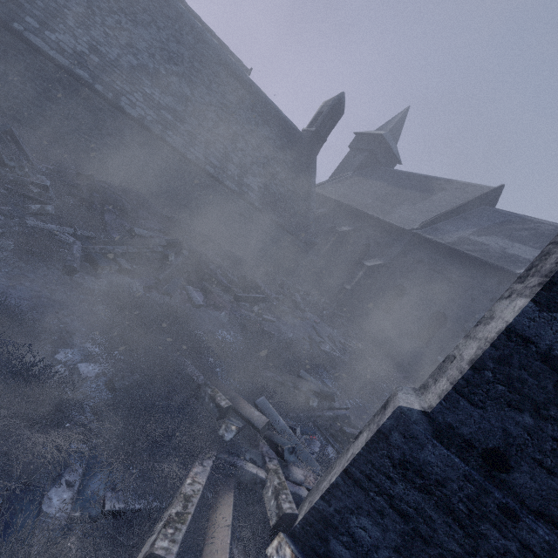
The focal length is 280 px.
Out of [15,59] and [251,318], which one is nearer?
[251,318]

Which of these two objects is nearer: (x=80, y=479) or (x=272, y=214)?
(x=80, y=479)

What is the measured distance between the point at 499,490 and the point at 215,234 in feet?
44.6

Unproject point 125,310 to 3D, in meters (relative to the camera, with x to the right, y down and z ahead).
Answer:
(-2.49, 0.51, 4.51)

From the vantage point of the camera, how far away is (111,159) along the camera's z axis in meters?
11.7

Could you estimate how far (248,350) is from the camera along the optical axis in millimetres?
6195

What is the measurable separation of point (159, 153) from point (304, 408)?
1202cm

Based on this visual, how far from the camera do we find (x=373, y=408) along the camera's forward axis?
8.48m

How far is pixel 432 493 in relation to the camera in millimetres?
2357

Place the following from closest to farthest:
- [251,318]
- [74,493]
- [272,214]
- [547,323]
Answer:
1. [547,323]
2. [74,493]
3. [251,318]
4. [272,214]

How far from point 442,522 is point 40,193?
27.1ft

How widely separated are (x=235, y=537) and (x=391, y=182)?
26.2m

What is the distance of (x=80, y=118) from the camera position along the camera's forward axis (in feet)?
35.3

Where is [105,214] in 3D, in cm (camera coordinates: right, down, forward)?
(-447, -165, 718)

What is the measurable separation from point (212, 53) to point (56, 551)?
20.6 meters

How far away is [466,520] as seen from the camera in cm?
227

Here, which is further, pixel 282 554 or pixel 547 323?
pixel 282 554

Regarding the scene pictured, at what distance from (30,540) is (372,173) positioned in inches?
1189

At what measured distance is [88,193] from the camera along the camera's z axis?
24.8 feet

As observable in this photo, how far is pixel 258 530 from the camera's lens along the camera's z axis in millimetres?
2873

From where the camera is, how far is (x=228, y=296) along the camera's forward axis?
28.5ft

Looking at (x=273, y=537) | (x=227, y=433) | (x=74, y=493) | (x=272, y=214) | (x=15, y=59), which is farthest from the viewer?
(x=272, y=214)

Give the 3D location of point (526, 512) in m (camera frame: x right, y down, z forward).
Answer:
(1.94, 1.83, 2.19)
